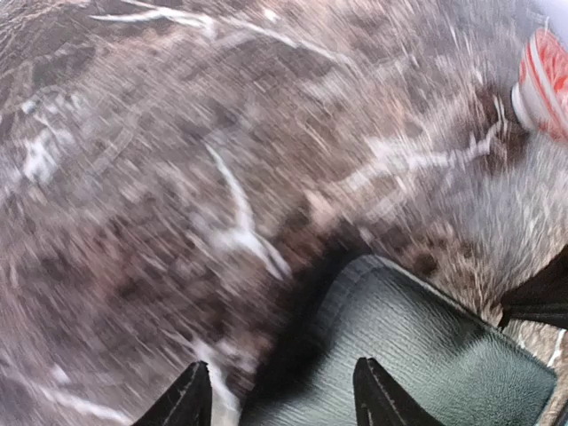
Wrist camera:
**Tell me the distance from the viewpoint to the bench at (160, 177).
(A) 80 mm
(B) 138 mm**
B

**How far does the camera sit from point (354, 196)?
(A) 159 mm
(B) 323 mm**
A

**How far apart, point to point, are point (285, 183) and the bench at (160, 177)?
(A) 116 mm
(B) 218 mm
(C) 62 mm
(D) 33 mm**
C

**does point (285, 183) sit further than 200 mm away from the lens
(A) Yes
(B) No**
B

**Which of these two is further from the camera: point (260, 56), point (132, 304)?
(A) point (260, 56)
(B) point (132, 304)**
A

